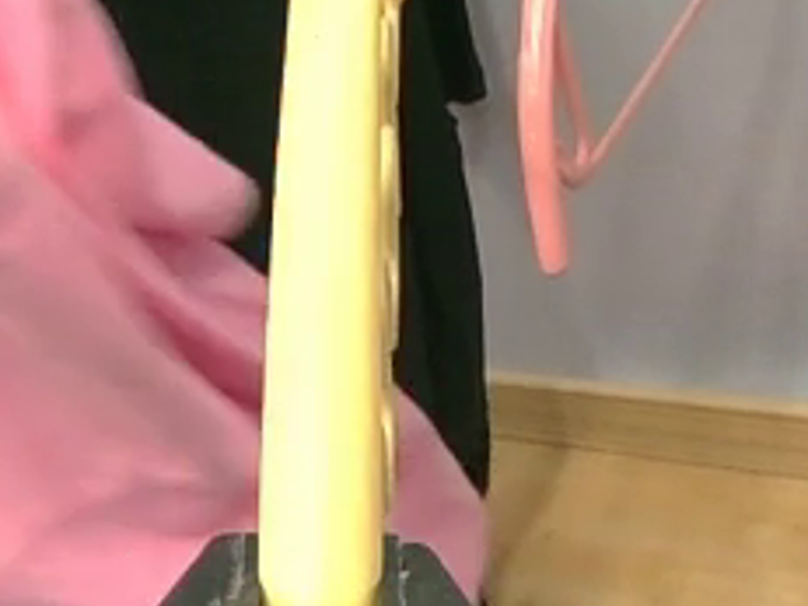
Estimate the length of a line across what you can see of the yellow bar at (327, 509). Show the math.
True size ~ 1.2 cm
Edge pixels: (260, 508), (386, 510)
Apparent size = sqrt((386 - 260)**2 + (510 - 508)**2) = 126 px
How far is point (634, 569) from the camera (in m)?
0.80
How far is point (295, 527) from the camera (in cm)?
12.7
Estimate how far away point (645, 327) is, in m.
0.94
